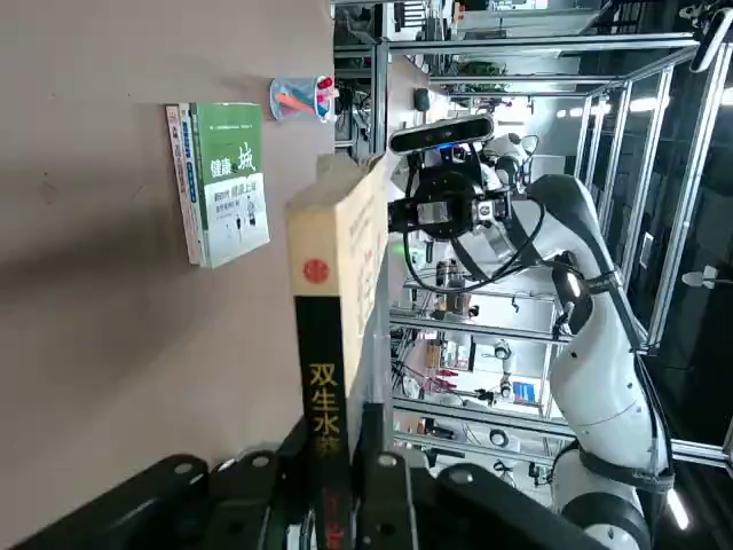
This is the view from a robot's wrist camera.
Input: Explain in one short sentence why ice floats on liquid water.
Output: Ice is less dense than liquid water because its molecules spread out as they freeze.
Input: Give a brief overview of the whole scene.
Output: A black gripper holds a book beside a plain brownish tabletop, where a small stack of books and a clear cup holding colorful items also sit. On the other side, a white and grey robot arm stands among metal frames in what looks like a lab or workshop. The view is turned sideways.
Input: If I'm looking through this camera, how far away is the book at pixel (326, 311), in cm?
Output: 9.9 centimetres.
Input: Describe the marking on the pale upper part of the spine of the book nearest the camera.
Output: A round red emblem
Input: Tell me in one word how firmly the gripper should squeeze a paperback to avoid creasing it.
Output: Gently
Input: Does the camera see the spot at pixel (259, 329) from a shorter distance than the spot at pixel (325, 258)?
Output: Nope.
